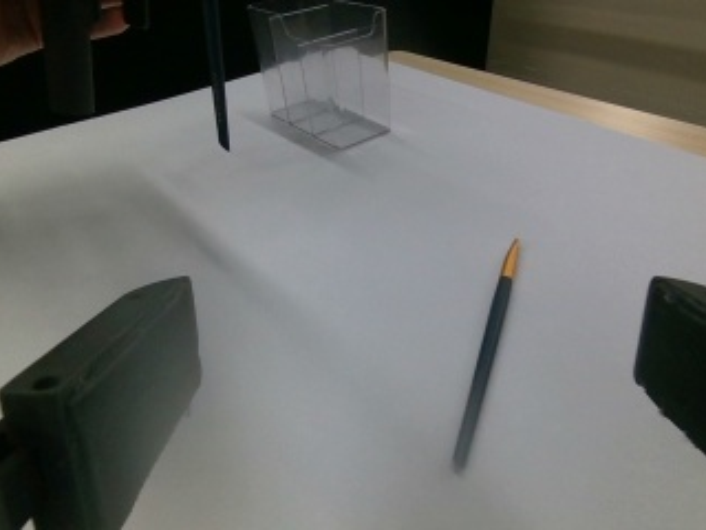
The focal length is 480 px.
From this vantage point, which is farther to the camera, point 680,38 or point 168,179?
point 680,38

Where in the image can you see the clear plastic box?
(323, 73)

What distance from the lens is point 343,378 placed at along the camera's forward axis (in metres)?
0.219

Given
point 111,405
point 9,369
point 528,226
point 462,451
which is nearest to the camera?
point 111,405

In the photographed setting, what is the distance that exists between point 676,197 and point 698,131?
172 mm

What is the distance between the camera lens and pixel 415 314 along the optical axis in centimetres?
24.6

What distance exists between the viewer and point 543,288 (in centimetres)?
25.0

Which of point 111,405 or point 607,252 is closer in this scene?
point 111,405

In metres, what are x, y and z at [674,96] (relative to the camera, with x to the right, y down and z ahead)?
(0.852, -0.448, 1.225)

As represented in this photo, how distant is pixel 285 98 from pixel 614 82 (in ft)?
4.045

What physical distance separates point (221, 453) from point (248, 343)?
5.9 centimetres

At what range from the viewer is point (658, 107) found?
4.138 ft

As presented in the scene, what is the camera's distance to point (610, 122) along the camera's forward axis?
0.442 m

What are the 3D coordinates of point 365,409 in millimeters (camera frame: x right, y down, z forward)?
(5, 62, 205)

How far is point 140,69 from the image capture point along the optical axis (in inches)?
30.25

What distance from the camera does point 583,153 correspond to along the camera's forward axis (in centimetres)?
36.1

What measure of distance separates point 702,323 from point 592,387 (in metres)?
0.143

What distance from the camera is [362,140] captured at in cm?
41.4
